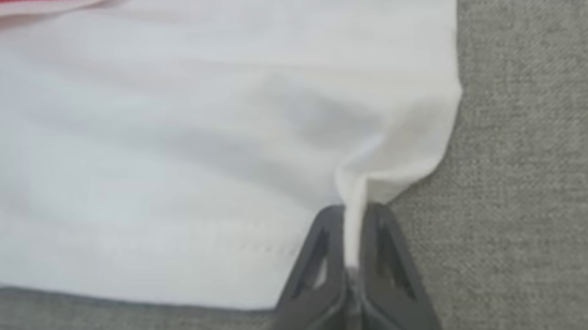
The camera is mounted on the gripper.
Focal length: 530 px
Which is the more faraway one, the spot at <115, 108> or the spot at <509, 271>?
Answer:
spot at <115, 108>
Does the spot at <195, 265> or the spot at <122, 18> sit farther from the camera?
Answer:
spot at <122, 18>
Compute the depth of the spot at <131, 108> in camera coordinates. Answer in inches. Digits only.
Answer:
4.8
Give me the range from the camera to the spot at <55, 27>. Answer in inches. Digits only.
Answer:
5.6
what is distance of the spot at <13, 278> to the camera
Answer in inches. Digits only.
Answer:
4.5
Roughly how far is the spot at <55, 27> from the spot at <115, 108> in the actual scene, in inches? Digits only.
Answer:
1.3
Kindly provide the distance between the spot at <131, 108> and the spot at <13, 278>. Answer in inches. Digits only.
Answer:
1.7
